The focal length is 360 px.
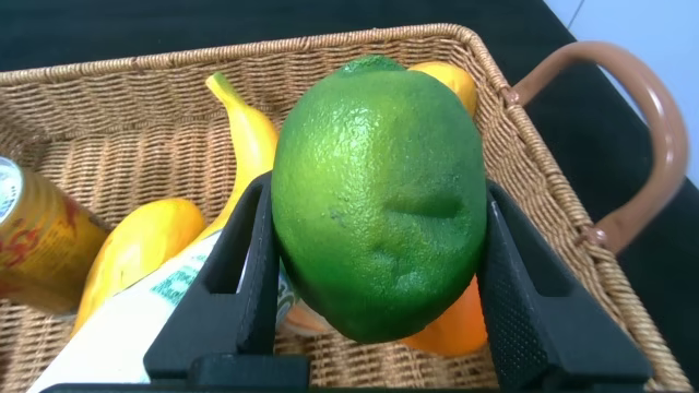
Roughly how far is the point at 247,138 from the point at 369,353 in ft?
0.554

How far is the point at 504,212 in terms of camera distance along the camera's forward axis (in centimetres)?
11.3

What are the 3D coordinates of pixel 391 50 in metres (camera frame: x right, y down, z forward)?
(0.038, -0.127, 0.301)

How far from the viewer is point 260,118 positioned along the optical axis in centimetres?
26.9

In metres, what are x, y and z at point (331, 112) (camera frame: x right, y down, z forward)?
(-0.004, -0.023, 0.093)

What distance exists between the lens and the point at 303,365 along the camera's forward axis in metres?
0.068

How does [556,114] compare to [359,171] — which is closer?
[359,171]

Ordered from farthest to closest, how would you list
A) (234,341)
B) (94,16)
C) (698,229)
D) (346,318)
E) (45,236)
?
(94,16) → (698,229) → (45,236) → (346,318) → (234,341)

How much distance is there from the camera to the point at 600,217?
272 millimetres

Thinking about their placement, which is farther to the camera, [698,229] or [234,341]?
[698,229]

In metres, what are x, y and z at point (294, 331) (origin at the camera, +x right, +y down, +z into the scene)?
(-0.030, 0.074, 0.199)

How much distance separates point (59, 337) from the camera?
8.93 inches

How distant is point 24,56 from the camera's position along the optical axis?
0.390 meters

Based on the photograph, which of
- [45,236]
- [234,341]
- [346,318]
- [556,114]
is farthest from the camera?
[556,114]

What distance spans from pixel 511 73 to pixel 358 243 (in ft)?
1.133

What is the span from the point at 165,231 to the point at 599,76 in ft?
1.375

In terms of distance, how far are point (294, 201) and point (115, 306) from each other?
75 mm

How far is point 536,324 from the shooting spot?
0.081 m

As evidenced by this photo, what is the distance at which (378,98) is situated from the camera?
9.1 cm

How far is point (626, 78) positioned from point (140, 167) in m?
0.337

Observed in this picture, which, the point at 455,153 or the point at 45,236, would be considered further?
the point at 45,236

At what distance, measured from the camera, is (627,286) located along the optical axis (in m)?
0.174

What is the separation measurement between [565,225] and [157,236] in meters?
0.237
